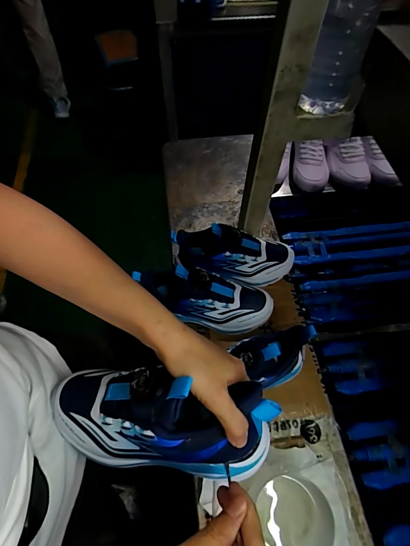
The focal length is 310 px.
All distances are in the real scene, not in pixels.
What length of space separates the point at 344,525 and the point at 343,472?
0.211 ft

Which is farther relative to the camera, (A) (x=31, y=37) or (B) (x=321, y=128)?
(A) (x=31, y=37)

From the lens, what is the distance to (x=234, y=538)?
7.85 inches

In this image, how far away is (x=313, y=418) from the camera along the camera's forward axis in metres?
0.507

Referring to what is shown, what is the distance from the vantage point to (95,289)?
26.5cm

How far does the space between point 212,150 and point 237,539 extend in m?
0.803

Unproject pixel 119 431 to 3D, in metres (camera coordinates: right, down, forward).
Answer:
(-0.078, 0.146, 0.287)

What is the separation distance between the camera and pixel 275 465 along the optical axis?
1.521 feet

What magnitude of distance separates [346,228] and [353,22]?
0.529 metres

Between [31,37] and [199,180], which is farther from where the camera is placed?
[31,37]

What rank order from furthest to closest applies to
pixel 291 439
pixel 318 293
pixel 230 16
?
pixel 230 16, pixel 318 293, pixel 291 439

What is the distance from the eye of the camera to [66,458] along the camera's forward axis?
1.058ft

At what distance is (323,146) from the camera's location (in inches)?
29.73

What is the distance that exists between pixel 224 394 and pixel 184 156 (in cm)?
71.4

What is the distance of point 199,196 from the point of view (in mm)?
765

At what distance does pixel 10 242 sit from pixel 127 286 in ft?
0.339

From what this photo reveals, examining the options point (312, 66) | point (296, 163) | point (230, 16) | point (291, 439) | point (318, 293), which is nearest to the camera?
point (312, 66)

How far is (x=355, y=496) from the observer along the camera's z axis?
46.2 centimetres

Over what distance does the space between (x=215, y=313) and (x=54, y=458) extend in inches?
11.85

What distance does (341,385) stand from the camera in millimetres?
566

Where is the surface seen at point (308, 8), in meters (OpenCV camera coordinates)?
(0.106, -0.272, 0.321)

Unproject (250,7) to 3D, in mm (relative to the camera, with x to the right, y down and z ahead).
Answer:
(197, -1138, 1344)

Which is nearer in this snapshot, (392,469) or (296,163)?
(392,469)
